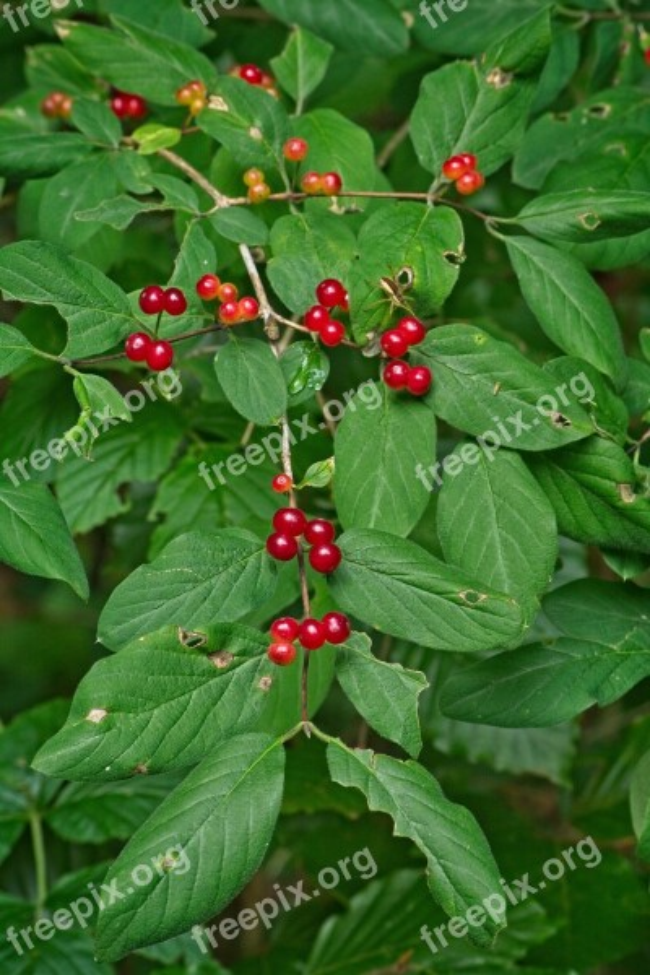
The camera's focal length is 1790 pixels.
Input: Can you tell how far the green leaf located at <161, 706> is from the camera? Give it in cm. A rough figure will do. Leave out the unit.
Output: 41
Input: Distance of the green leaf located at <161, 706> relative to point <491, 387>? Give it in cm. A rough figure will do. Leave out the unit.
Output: 11
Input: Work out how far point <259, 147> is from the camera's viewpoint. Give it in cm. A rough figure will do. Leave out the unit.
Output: 49
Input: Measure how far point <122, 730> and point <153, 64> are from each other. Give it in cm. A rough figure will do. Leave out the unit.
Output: 22
